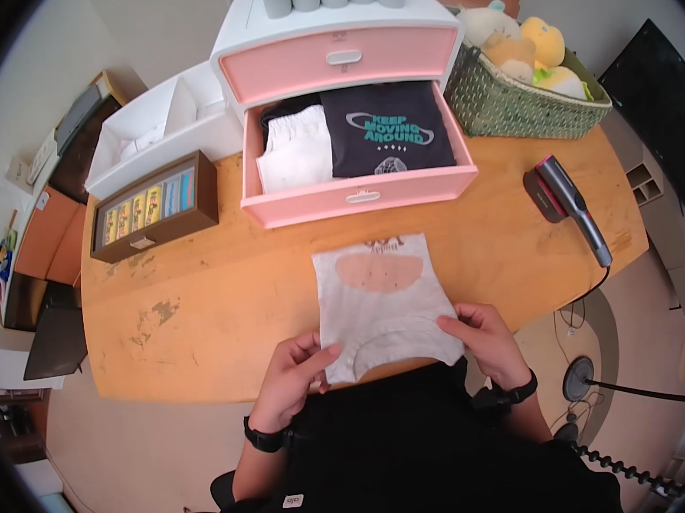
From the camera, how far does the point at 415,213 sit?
1.363 feet

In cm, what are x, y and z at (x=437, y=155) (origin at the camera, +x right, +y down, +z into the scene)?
(13.4, -14.5, 34.6)

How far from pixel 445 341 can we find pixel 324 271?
7.53 inches

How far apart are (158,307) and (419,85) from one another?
1.966 ft

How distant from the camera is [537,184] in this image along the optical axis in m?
0.38

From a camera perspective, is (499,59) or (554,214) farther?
(554,214)

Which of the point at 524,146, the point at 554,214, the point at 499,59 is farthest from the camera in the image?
the point at 524,146

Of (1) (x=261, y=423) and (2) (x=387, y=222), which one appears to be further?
(2) (x=387, y=222)

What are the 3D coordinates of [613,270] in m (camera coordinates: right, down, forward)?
(0.654, 0.038, 0.392)

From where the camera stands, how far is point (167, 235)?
37.9cm

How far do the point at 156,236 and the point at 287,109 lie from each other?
0.30 meters

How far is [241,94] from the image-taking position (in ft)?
1.05

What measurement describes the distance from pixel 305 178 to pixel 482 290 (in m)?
0.32

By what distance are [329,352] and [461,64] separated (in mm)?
511

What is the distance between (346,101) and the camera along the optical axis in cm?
35.5

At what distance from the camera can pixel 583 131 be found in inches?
15.21

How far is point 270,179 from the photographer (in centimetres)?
36.3

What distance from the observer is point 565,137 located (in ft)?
1.36

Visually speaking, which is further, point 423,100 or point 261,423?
point 423,100

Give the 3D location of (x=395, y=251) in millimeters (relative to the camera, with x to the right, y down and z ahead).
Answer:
(78, -7, 391)

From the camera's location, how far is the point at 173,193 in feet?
1.30

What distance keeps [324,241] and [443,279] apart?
0.19 m

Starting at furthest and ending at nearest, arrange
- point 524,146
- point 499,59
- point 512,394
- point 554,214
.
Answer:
point 524,146, point 554,214, point 499,59, point 512,394
